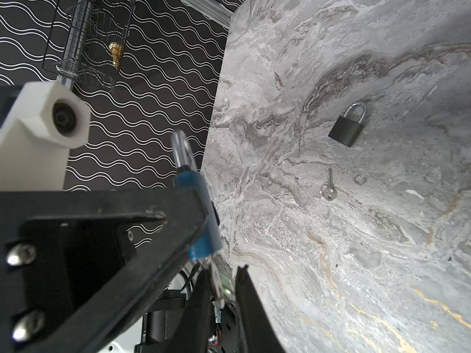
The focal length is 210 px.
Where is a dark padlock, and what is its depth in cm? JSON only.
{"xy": [346, 130], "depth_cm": 25.6}
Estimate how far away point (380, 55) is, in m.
0.25
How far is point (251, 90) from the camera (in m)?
0.48
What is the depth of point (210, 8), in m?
0.70
